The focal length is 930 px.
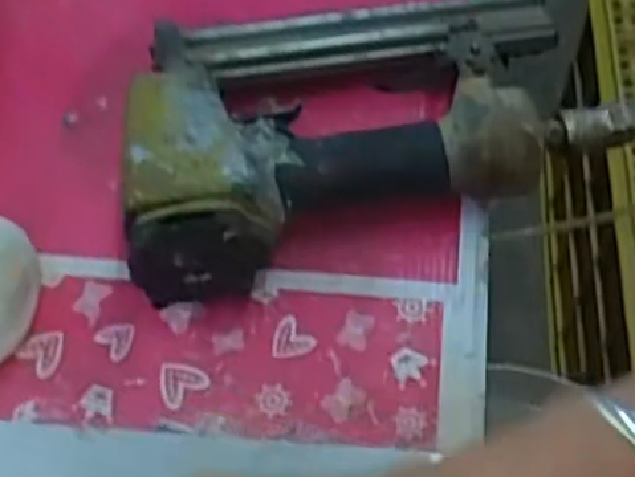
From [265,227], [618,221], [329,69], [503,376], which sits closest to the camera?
[265,227]

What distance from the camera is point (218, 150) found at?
0.399 metres

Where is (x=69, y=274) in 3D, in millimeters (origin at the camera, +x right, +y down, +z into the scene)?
(-117, 17, 446)

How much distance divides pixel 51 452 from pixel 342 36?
9.49 inches

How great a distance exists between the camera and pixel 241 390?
407mm

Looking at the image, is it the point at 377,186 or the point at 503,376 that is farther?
the point at 503,376

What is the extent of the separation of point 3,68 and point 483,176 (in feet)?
0.914

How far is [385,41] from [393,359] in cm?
16.6

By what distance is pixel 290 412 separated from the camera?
0.401 meters

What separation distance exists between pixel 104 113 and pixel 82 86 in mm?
32

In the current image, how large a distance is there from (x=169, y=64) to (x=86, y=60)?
0.289 feet

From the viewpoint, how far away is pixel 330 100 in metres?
0.480

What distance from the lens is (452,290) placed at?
16.69 inches

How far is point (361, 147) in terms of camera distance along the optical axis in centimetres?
41.7

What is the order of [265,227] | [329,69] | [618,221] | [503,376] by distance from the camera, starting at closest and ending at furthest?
[265,227], [329,69], [503,376], [618,221]

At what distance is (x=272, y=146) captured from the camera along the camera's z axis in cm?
42.4

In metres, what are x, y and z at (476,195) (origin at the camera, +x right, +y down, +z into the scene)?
(0.074, -0.020, 0.431)

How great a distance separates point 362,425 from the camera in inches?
15.57

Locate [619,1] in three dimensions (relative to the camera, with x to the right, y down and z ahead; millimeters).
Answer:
(324, -254, 987)

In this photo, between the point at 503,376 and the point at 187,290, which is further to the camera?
the point at 503,376

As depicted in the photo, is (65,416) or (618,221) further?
(618,221)

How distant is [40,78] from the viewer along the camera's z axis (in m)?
0.526

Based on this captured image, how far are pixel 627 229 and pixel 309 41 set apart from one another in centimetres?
45.5
